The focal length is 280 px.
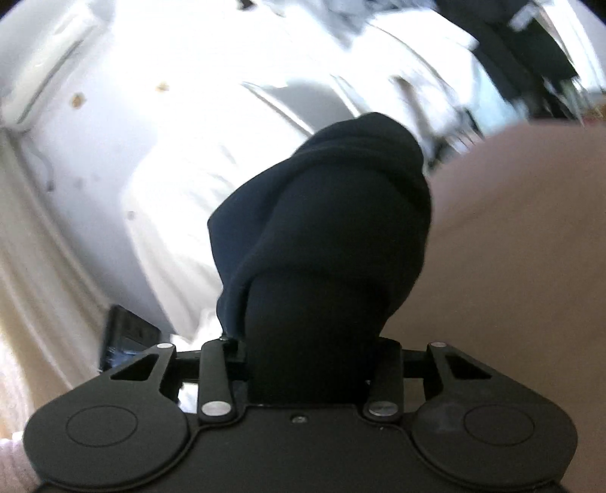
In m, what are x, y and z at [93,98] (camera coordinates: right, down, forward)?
(-1.068, -0.881, 1.007)

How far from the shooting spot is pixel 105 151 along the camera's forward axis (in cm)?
111.4

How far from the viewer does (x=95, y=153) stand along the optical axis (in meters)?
1.110

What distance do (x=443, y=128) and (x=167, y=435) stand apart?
1.341m

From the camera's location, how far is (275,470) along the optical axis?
0.137 feet

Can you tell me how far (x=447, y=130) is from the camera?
3.353 ft

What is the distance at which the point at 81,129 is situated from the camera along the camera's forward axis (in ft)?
3.474

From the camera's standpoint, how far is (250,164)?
912 millimetres

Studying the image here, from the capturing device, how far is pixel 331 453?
0.150ft

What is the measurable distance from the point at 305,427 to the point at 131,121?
149.5 centimetres

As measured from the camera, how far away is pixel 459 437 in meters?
0.044

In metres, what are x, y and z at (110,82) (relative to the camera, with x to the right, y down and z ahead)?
(-0.954, -0.939, 0.992)

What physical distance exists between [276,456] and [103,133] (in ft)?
5.221

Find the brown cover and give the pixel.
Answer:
(511, 273)

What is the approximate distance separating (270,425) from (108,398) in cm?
4.1
